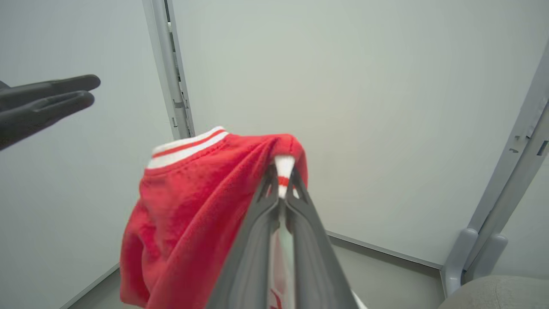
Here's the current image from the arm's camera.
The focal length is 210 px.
Is pixel (484, 11) or pixel (100, 51) the nearer one? Answer in a sentence.
=> It's pixel (484, 11).
Estimate the camera's range to pixel (168, 223). Answer in a sentence.
=> Its depth is about 14.5 centimeters.
Need depth of pixel (140, 124) from the camera. Answer in a sentence.
=> I'd estimate 64.2 centimeters.
Say the depth of pixel (81, 141). Answer in a sentence.
=> That's 51.4 centimeters.
Can you tell me whether pixel (327, 204) or pixel (497, 119) is closer to the camera? Tell me briefly.
=> Pixel (497, 119), by the look of it.
For the log: distance between pixel (168, 223) and pixel (327, 204)? Tell me briefly.
=> Estimated: 64.4 centimeters.
need distance pixel (81, 141) to pixel (100, 51)
Tell me briefly.
=> 23.3 centimeters or so.
